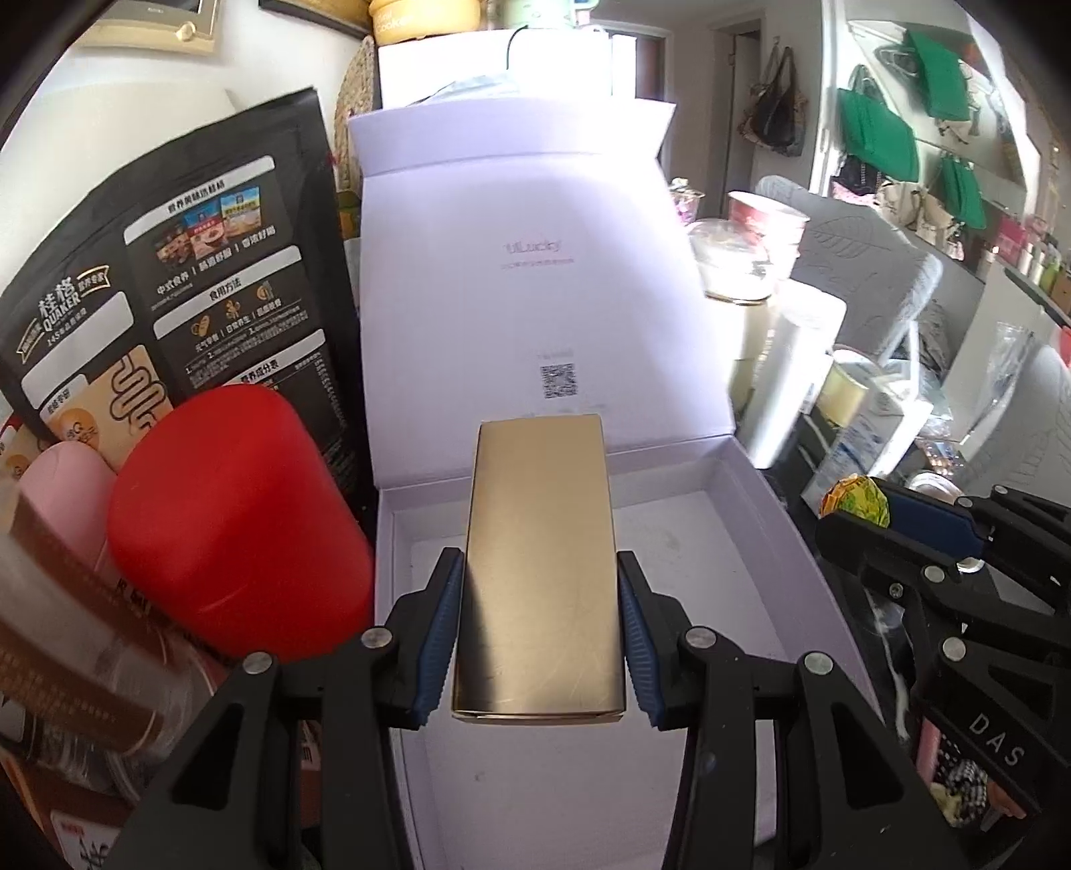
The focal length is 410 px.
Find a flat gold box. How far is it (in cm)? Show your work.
Position in the image: (540, 575)
Edge pixels: (465, 571), (616, 569)
Apparent span = sqrt((616 - 465)**2 + (571 - 569)**2) = 151 px
True span ~ 4.3 cm
Distance from the camera = focal length * true span / apparent span = 410 * 4.3 / 151 = 11.7 cm
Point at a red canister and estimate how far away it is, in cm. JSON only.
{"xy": [235, 529], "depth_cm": 10.2}
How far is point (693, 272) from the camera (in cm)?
24.8
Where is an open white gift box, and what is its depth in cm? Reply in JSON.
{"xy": [764, 575], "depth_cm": 21.9}
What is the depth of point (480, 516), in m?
0.124
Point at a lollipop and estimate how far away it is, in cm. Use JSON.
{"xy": [856, 501], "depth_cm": 10.4}
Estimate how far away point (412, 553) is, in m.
0.251
